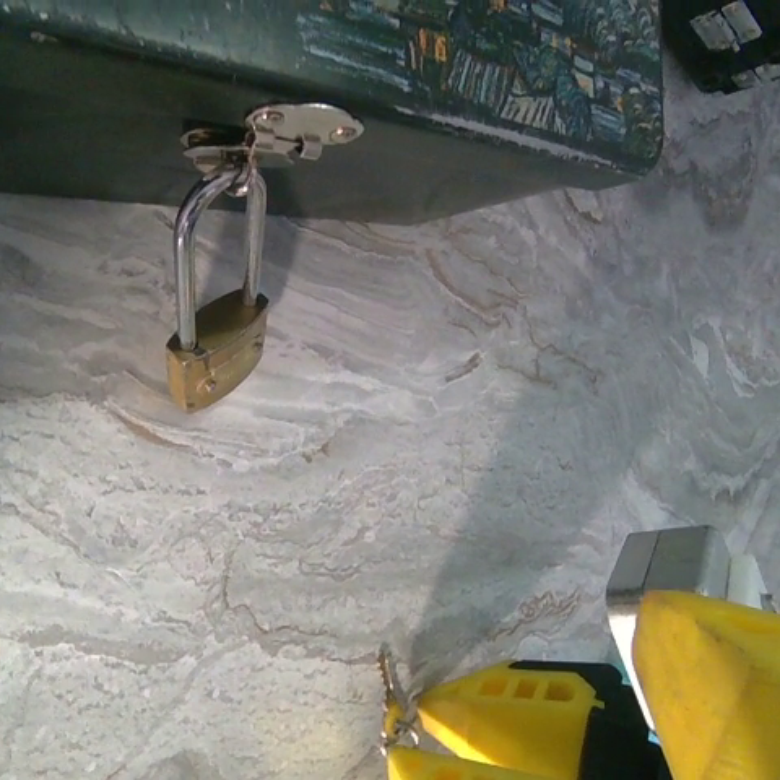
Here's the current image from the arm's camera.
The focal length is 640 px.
Would it be accurate to say the metal hasp at [268, 129] is farther from the camera than the tiny brass padlock at [215, 359]?
=> No.
Pushed sideways the short way to the frame's border, which border does the metal hasp at [268, 129] hit, left or right?
=> Left.
Scanning the photo from its right edge to its left, does the centre come after or before the tiny brass padlock at [215, 359]?
=> Before.
